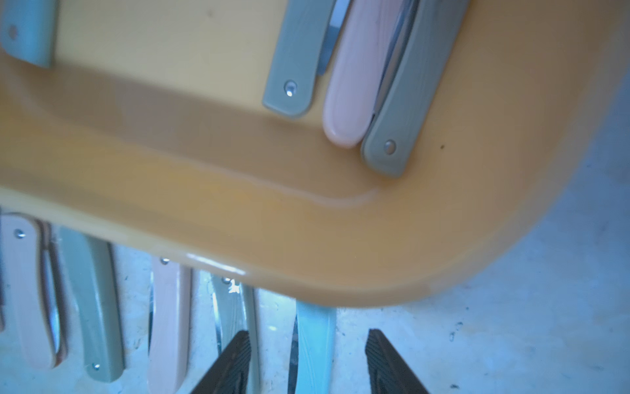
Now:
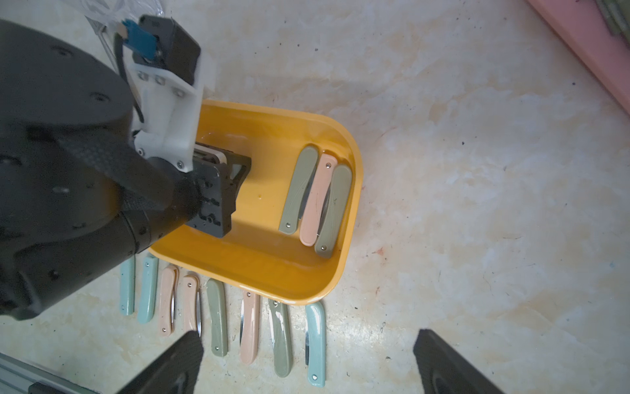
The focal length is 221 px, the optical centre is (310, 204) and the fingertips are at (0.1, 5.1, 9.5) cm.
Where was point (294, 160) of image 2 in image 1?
out of view
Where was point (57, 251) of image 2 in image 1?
out of view
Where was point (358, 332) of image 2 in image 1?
[402, 340]
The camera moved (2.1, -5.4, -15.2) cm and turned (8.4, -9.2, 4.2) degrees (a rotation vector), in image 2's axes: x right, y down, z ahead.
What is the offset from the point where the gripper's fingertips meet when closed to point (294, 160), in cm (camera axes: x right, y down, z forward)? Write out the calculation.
In image 1: out of view, so can't triangulate
Estimated depth: about 26.2 cm
Right of the camera: about -1.9 cm
Down from the camera: about -4.9 cm
Offset = (right, down, depth) - fingertips = (-1.9, -4.9, 26.2) - (0.1, 5.1, 9.5) = (-2.0, -10.0, 16.7) cm
Between the fingers? no
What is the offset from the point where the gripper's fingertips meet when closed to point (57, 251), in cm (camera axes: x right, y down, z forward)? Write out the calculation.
In image 1: out of view, so can't triangulate
Estimated depth: about 10.3 cm
Right of the camera: about -11.8 cm
Down from the camera: about 2.0 cm
Offset = (right, down, depth) - fingertips = (-11.8, 2.0, 10.3) - (0.1, 5.1, 9.5) = (-11.9, -3.1, 0.8) cm
Between the fingers? no
